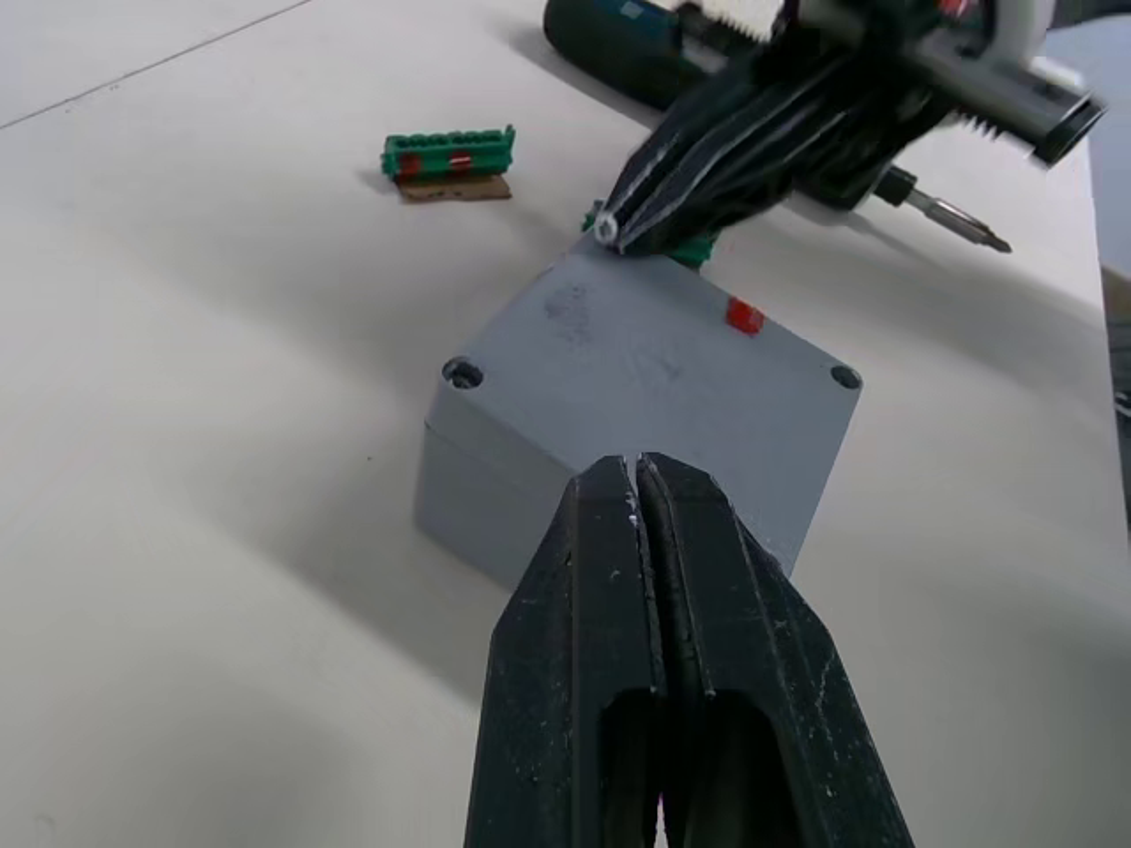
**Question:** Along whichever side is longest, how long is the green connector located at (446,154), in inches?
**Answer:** That's around 1.9 inches.

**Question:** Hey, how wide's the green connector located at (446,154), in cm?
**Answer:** Roughly 1.4 centimetres.

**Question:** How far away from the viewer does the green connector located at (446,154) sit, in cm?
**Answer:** 24.8 centimetres or so.

